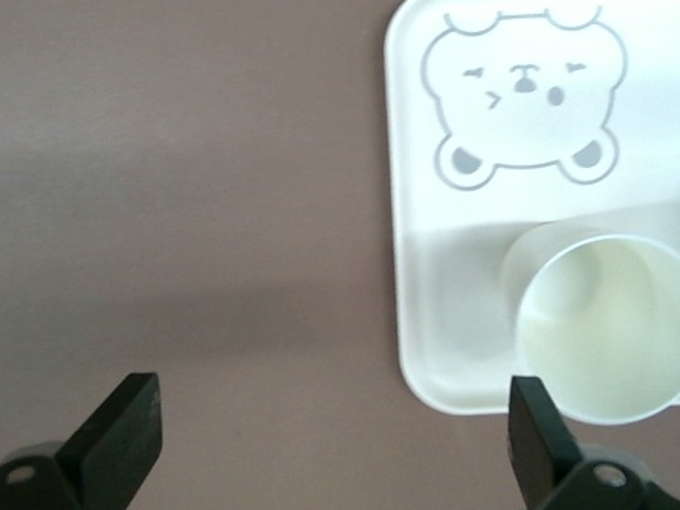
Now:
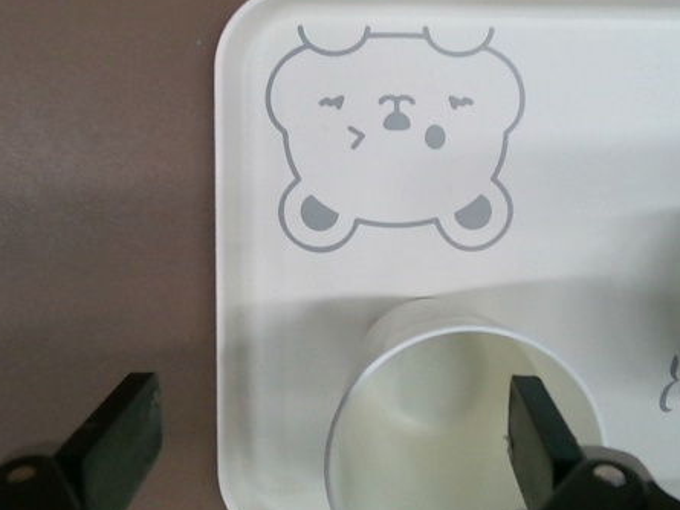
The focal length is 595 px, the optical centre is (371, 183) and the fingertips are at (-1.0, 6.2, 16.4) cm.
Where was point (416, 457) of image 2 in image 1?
[553, 340]
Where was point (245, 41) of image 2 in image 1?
[404, 29]
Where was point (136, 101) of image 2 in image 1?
[320, 80]
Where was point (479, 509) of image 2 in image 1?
[608, 370]
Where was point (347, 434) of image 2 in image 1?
[502, 324]
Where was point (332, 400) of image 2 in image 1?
[482, 303]
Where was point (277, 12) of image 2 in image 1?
[428, 5]
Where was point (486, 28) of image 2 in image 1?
[595, 6]
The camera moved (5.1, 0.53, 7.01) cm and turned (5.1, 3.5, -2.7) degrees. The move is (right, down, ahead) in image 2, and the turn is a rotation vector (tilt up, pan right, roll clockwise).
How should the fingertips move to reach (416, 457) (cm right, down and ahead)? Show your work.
Same point in image 1: (553, 340)
Lens distortion: small
With the camera's turn undone = (553, 340) rotated by (-5.1, -3.5, 2.7) degrees = (510, 403)
Shift in x = 510 − 416 = 94 px
Pixels from centre = 510 − 371 = 139 px
Depth = (focal length × move right − pixels from centre × move ahead) ÷ shift = (595 × 5.1 − 139 × 7.01) ÷ 94 = (3034.5 − 974.39) ÷ 94 = 2060.11 ÷ 94 = 21.9 cm
Right of the camera = (x − centre x) × depth ÷ focal length = (416 − 371) × 21.9 ÷ 595 = 1.7 cm
Down from the camera = (y − centre y) × depth ÷ focal length = (457 − 183) × 21.9 ÷ 595 = 10.1 cm
From the fingertips = (right, down, depth) − fingertips = (1.7, 10.1, 21.9) − (-1.0, 6.2, 16.4) = (2.7, 3.9, 5.5) cm
Is that point where the fingertips would close? no
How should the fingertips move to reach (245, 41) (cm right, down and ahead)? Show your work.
Same point in image 1: (404, 29)
Lens distortion: small
With the camera's turn undone = (404, 29) rotated by (-5.1, -3.5, 2.7) degrees = (373, 85)
Shift in x = 373 − 245 = 128 px
Pixels from centre = 373 − 371 = 2 px
Depth = (focal length × move right − pixels from centre × move ahead) ÷ shift = (595 × 5.1 − 2 × 7.01) ÷ 128 = (3034.5 − 14.02) ÷ 128 = 3020.48 ÷ 128 = 23.6 cm
Right of the camera = (x − centre x) × depth ÷ focal length = (245 − 371) × 23.6 ÷ 595 = -5.0 cm
Down from the camera = (y − centre y) × depth ÷ focal length = (41 − 183) × 23.6 ÷ 595 = -5.6 cm
From the fingertips = (right, down, depth) − fingertips = (-5.0, -5.6, 23.6) − (-1.0, 6.2, 16.4) = (-4.0, -11.8, 7.2) cm
Is that point where the fingertips would close? no
